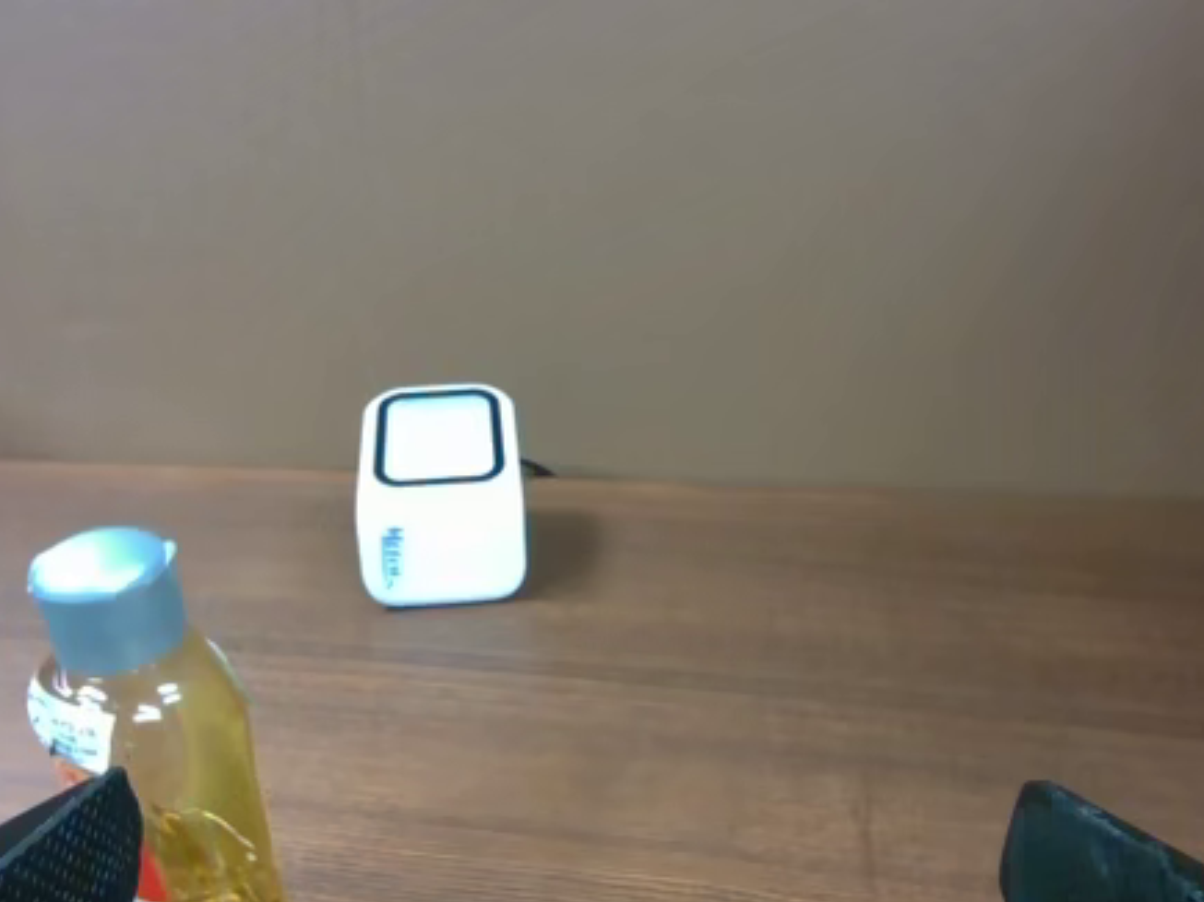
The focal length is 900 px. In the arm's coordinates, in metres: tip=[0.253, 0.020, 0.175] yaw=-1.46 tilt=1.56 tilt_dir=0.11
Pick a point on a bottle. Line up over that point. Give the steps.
Bottle: pixel (167, 803)
Spot straight below the gripper: below the picture
Error right in the picture ~ -0.098 m
Error up in the picture ~ 0.089 m
Picture right, in the arm's axes = (cos(yaw), sin(yaw)) = (cos(-1.46), sin(-1.46)) = (0.111, -0.994)
Picture up, in the arm's axes = (-sin(yaw), cos(yaw)) = (0.994, 0.111)
Move = error right * picture right + error up * picture up = -0.098 * (0.111, -0.994) + 0.089 * (0.994, 0.111) = (0.078, 0.107) m
Goal = tip + move = (0.253, 0.020) + (0.078, 0.107) = (0.331, 0.127) m
Distance to move = sqrt(0.078**2 + 0.107**2) = 0.132 m
Already lined up (within 0.02 m)? 0.132 >= 0.02, so no
